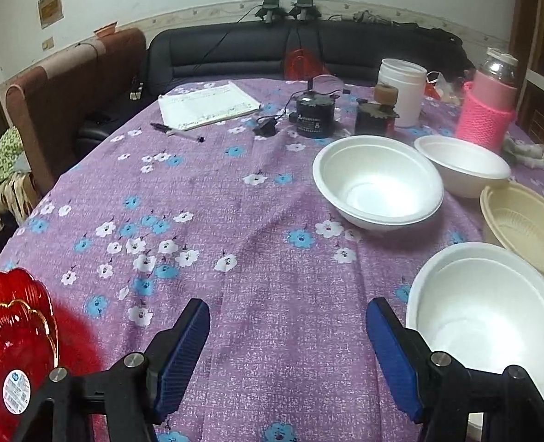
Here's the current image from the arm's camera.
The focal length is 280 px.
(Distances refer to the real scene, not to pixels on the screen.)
### Next, the distance between the spot at (384, 18) and the spot at (447, 154).
140.3 cm

### What's the distance to the spot at (90, 159) from the camera position?
38.7 cm

### Where in the image can you see the pink-sleeved flask?
(490, 106)

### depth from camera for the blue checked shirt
I don't see the blue checked shirt anywhere in the frame.

